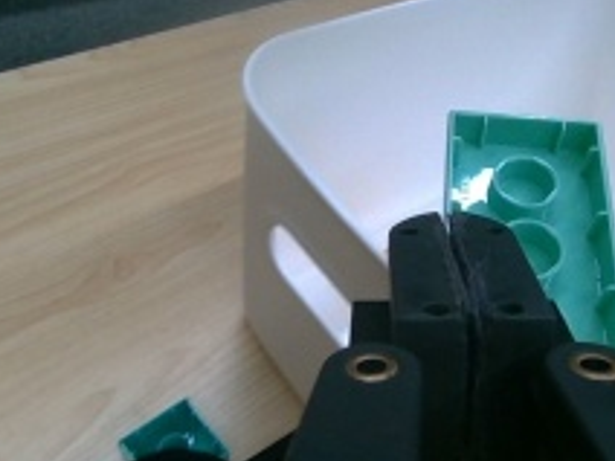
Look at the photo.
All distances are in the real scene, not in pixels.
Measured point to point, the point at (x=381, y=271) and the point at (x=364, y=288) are 16 millimeters apart.
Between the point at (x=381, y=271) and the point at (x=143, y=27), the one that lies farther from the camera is the point at (x=143, y=27).
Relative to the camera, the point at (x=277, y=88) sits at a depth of 246 millimeters.
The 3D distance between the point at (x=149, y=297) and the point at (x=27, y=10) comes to 1430 millimeters.
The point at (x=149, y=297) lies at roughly 329 millimeters from the camera.
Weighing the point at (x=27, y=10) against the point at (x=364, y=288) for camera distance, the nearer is the point at (x=364, y=288).
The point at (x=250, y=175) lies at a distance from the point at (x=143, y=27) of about 1441 millimeters.
